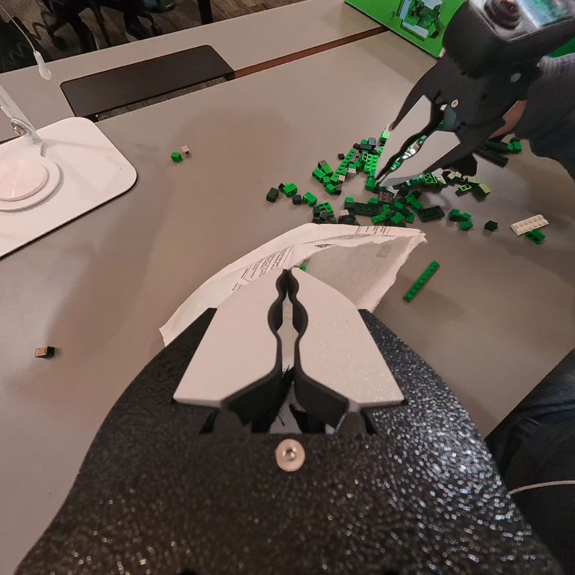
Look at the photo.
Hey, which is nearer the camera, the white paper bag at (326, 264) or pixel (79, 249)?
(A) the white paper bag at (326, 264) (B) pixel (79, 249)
A

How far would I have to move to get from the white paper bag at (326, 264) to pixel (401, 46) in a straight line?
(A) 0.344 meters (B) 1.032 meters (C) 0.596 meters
C

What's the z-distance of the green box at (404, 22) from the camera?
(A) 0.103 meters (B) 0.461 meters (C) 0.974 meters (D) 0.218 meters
B

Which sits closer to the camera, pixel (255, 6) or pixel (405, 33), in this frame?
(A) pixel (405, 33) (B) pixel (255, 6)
A

